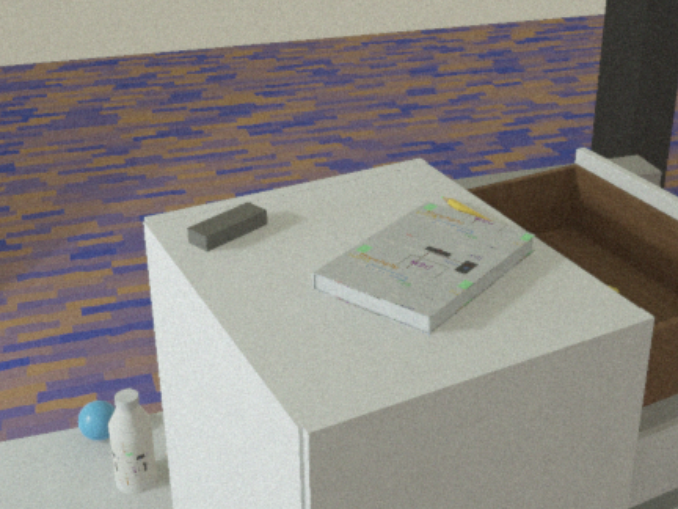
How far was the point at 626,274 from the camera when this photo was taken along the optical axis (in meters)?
1.142

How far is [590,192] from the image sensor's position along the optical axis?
1195 mm

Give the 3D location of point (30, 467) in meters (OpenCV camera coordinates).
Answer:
(-0.427, 0.295, 1.458)

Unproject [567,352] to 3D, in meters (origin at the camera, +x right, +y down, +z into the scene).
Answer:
(0.182, 0.078, 0.810)

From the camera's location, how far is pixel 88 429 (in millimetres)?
1474

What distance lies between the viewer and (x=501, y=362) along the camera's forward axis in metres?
0.790

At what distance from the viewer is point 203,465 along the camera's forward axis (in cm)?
100.8

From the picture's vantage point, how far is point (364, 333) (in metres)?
0.829

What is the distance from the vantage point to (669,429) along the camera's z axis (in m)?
0.968

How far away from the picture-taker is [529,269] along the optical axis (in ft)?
3.011

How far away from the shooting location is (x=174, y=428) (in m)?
1.086

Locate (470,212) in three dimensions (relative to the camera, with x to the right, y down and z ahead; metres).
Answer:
(0.130, -0.041, 1.005)
